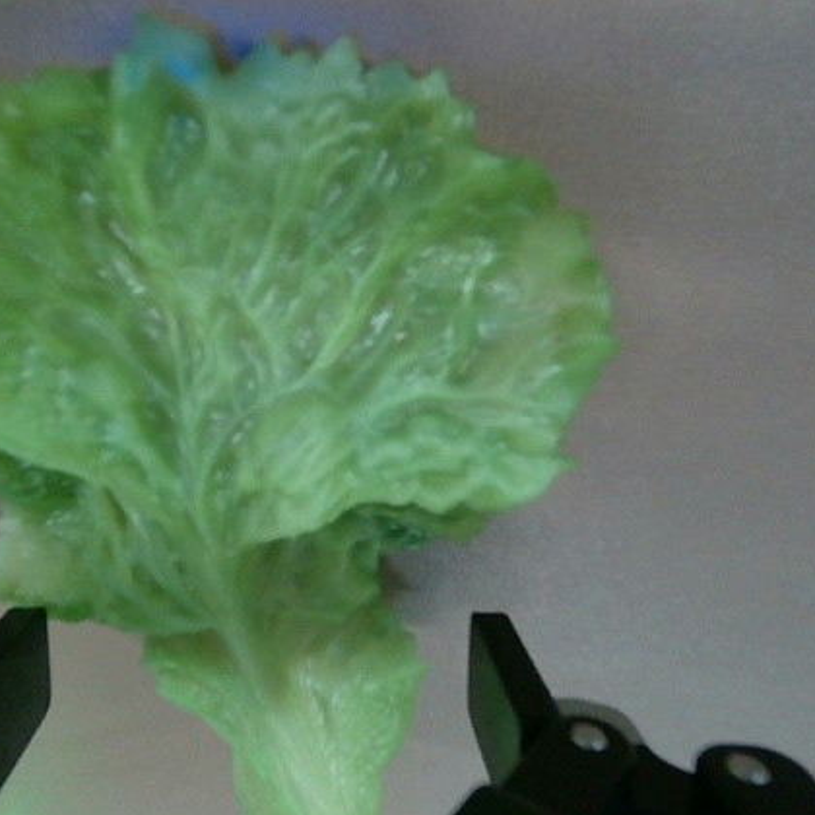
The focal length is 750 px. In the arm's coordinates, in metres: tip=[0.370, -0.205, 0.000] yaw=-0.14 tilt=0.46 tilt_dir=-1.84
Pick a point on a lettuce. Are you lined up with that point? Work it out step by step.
Lettuce: at (253, 334)
Spot straight below the gripper: (265, 631)
Error right in the image ≈ 0.003 m
Error up in the image ≈ 0.084 m
Image right, in the arm's axes = (cos(yaw), sin(yaw)) = (cos(-0.14), sin(-0.14)) = (0.990, -0.140)
Image up, in the arm's axes = (-sin(yaw), cos(yaw)) = (0.140, 0.990)
Move = error right × image right + error up × image up = 0.003 × (0.990, -0.140) + 0.084 × (0.140, 0.990) = (0.015, 0.083) m
Target = tip + move = (0.370, -0.205) + (0.015, 0.083) = (0.385, -0.122) m
Distance to move = √(0.015² + 0.083²) = 0.084 m
Lined up (within 0.02 m)? 0.084 ≥ 0.02, so no
